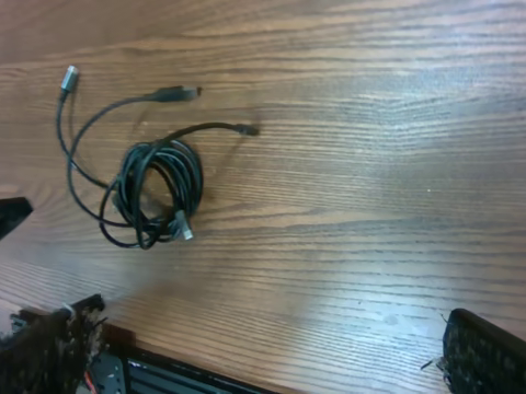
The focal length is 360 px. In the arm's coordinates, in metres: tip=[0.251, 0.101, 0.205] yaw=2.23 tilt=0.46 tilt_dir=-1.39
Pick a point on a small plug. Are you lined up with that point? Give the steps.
Small plug: at (72, 71)
Spot straight below the gripper: (382, 186)
Error right in the image: about -0.350 m
Error up in the image: about 0.104 m
Image right, in the arm's axes = (cos(yaw), sin(yaw)) = (cos(2.23), sin(2.23)) = (-0.612, 0.790)
Image up, in the arm's axes = (-sin(yaw), cos(yaw)) = (-0.790, -0.612)
Move = error right * image right + error up * image up = -0.350 * (-0.612, 0.790) + 0.104 * (-0.790, -0.612) = (0.132, -0.340) m
Goal = tip + move = (0.251, 0.101) + (0.132, -0.340) = (0.383, -0.239) m
Distance to move = sqrt(0.132^2 + (-0.340)^2) = 0.365 m
Lined up (within 0.02 m)? 0.365 >= 0.02, so no
